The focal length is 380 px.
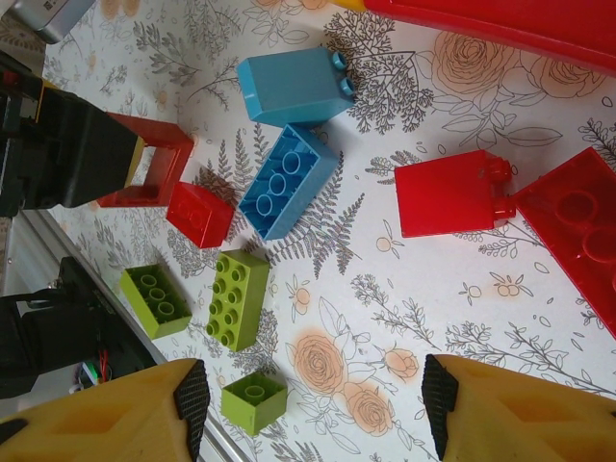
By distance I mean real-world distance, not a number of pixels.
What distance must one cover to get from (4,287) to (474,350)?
724 mm

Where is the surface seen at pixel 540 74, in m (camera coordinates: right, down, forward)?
(0.098, -0.067, 0.159)

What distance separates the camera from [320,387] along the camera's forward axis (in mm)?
239

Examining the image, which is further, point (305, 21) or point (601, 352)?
point (305, 21)

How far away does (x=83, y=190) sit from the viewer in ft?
0.699

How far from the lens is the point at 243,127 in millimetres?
265

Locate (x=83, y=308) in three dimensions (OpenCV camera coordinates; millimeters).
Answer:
(-237, 81, 387)

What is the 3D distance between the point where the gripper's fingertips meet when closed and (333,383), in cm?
15.2

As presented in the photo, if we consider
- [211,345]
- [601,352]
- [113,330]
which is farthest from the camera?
[113,330]

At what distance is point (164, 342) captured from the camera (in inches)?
13.52

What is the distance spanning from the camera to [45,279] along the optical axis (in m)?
0.502

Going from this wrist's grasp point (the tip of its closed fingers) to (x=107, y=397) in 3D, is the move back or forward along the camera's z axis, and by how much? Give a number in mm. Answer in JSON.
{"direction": "back", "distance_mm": 23}

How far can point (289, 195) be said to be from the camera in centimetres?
22.5

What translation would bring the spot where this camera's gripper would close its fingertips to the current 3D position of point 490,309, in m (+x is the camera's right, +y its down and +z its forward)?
(0.084, 0.002, 0.083)

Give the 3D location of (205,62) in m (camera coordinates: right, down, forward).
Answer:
(-0.081, -0.129, 0.285)

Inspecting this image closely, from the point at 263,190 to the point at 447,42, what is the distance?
5.06 inches

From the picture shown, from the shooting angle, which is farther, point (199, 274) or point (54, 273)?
point (54, 273)

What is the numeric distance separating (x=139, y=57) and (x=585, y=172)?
1.165 feet

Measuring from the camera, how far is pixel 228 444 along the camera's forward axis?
0.976 ft

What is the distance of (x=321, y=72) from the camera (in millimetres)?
200

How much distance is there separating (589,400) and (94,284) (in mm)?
454

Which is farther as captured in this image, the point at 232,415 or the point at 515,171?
the point at 232,415

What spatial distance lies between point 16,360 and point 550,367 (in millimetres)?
396

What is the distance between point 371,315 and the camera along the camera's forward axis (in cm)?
21.5

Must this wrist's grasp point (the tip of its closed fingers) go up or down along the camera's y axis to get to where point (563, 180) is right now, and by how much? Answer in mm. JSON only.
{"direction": "up", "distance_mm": 54}

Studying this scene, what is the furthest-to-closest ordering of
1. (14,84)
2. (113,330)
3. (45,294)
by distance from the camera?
(45,294) > (113,330) > (14,84)
